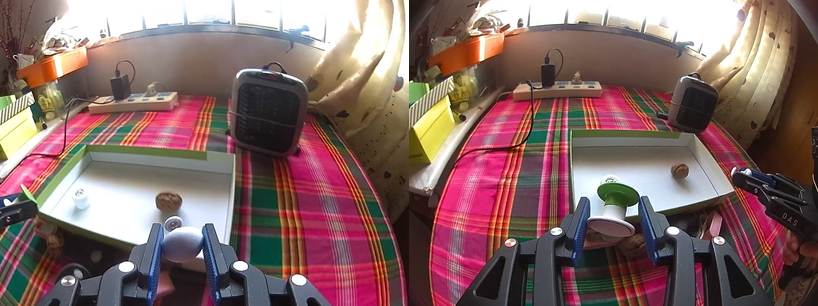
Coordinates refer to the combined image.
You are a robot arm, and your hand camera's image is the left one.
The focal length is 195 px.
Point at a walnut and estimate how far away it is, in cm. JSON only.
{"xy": [169, 201], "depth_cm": 21.0}
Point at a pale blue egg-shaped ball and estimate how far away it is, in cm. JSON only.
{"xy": [182, 244], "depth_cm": 10.3}
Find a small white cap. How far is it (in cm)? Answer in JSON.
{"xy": [80, 197], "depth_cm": 22.4}
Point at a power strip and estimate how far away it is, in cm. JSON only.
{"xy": [133, 103], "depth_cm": 45.5}
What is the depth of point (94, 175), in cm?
28.4
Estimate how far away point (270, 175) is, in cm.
26.0
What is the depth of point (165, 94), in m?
0.47
